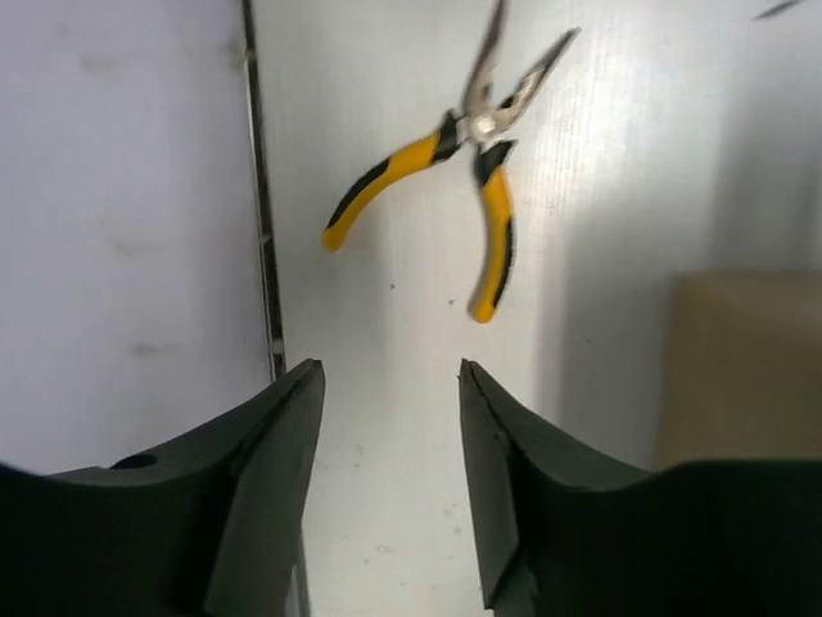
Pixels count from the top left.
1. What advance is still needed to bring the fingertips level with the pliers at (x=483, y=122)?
Something like 15.9 cm.
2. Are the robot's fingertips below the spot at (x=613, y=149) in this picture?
Yes.
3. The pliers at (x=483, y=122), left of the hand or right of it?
That's right.
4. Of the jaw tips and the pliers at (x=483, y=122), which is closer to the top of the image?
The pliers at (x=483, y=122) is closer to the top edge than the jaw tips.
